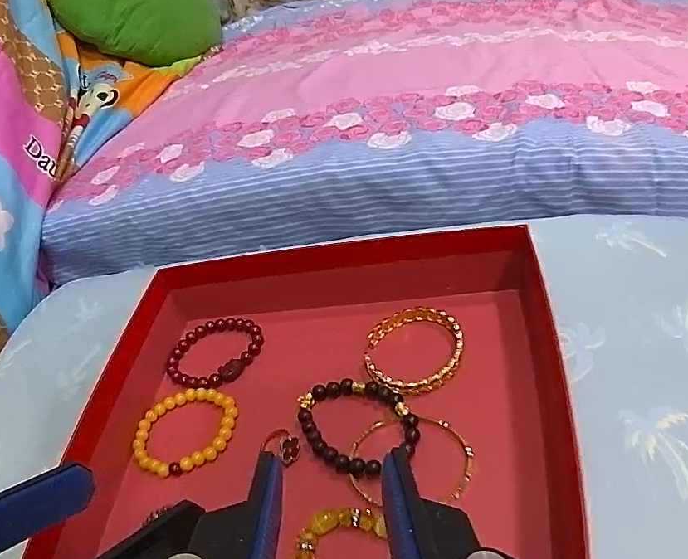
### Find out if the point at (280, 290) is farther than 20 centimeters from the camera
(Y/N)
Y.

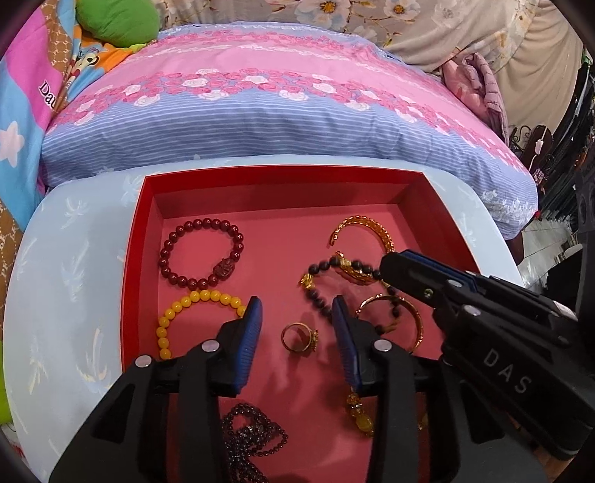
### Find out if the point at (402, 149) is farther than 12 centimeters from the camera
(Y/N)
Y.

